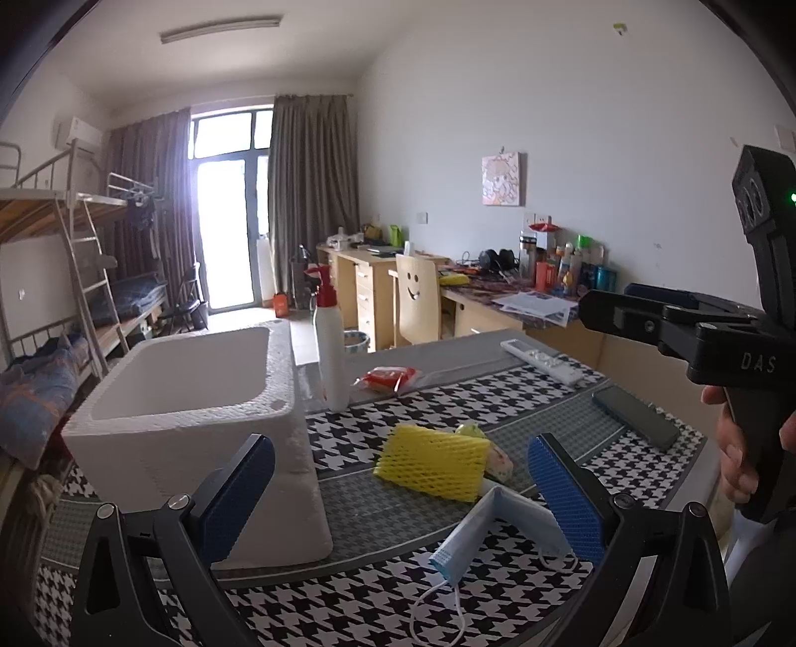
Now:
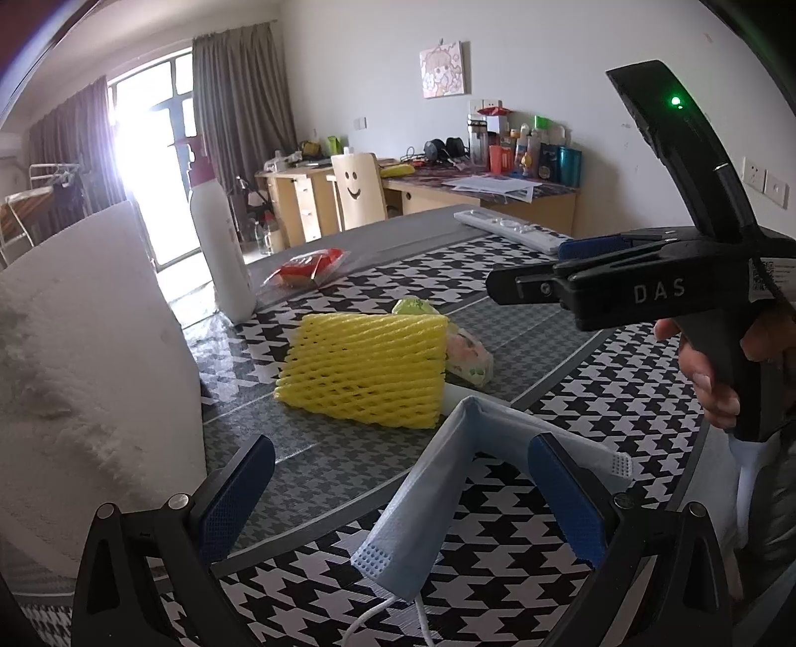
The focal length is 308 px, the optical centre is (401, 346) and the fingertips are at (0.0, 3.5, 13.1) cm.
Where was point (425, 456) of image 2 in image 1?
[471, 513]
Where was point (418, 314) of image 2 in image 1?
[472, 436]
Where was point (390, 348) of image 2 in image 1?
[454, 454]
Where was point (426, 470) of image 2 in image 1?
[472, 518]
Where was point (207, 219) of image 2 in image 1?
[328, 334]
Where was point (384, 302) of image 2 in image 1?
[445, 417]
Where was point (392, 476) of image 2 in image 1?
[446, 526]
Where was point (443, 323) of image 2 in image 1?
[487, 444]
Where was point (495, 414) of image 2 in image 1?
[511, 497]
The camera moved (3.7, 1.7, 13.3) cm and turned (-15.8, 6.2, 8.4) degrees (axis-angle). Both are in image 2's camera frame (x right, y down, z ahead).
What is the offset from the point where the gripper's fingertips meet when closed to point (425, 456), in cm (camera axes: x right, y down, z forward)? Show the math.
In image 1: (471, 513)
Lens distortion: too large to triangulate
Depth by eye ≈ 11.9 cm
Right of the camera ≈ 1.0 cm
Down from the camera ≈ 4.5 cm
Offset = (right, down, depth) - fingertips = (1.0, 4.5, 11.9) - (0.0, 3.5, 13.1) = (1.0, 1.0, -1.2) cm
Would closing now pinch that exact spot? yes
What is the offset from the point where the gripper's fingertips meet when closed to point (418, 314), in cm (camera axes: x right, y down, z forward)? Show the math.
In image 1: (472, 436)
Lens distortion: too large to triangulate
Depth by eye ≈ 18.6 cm
Right of the camera = (x - centre x) · depth / focal length = (418 - 401) · 18.6 / 308 = 1.0 cm
Down from the camera = (y - centre y) · depth / focal length = (314 - 346) · 18.6 / 308 = -1.9 cm
Offset = (right, down, depth) - fingertips = (1.0, -1.9, 18.6) - (0.0, 3.5, 13.1) = (1.0, -5.4, 5.5) cm
Would closing now pinch that exact spot? no
